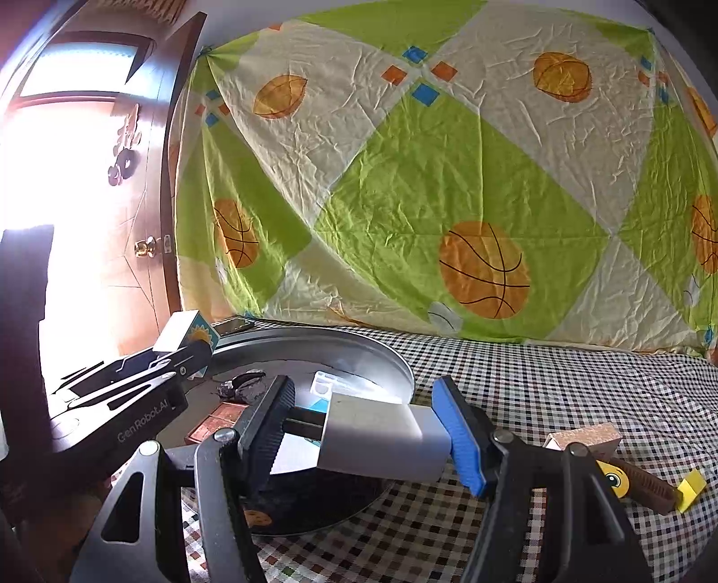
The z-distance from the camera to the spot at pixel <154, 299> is 0.703 m.
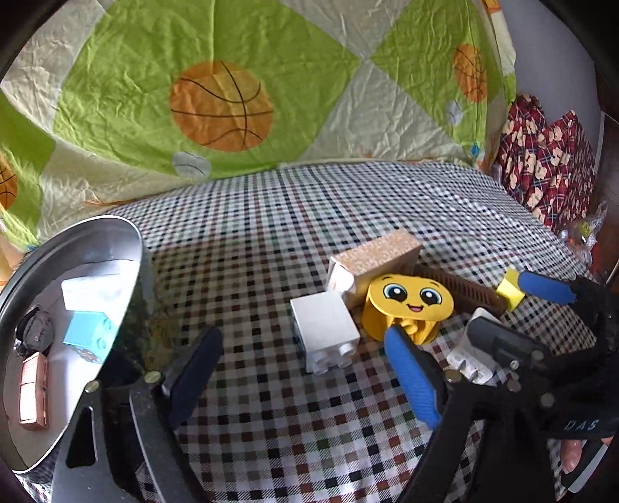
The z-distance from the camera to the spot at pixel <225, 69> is 0.237 m.
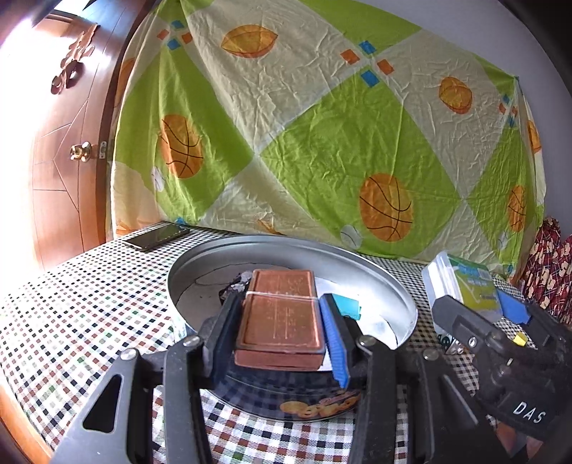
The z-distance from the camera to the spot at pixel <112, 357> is 0.138 m.
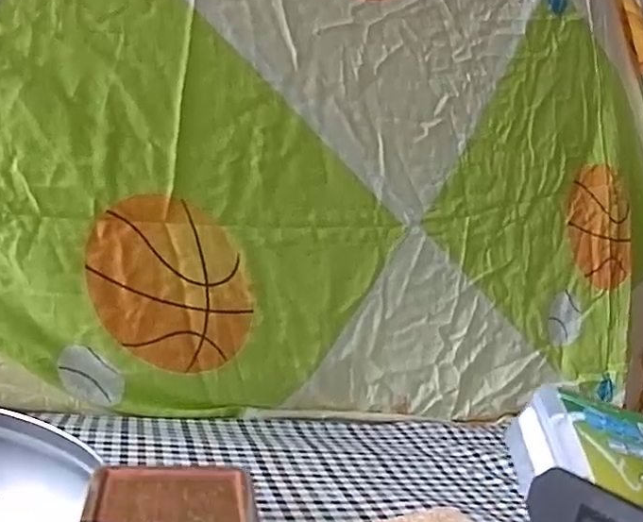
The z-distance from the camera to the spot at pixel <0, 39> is 0.418 m.
